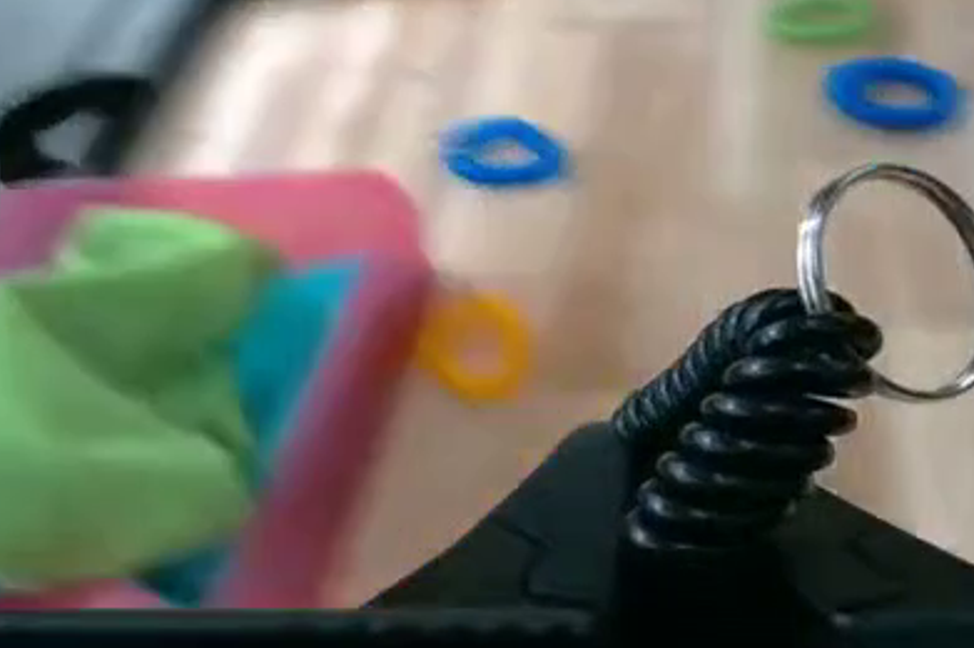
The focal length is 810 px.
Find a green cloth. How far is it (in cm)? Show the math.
Location: (51, 390)
Endpoints: (41, 273), (184, 555)
Apparent span = √((184 - 41)² + (555 - 273)²) = 316 px
Physical span ≈ 10.3 cm
Distance = focal length × physical span / apparent span = 810 × 10.3 / 316 = 26.4 cm
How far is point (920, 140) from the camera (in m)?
0.347
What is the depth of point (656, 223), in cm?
34.8
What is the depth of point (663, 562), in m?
0.074
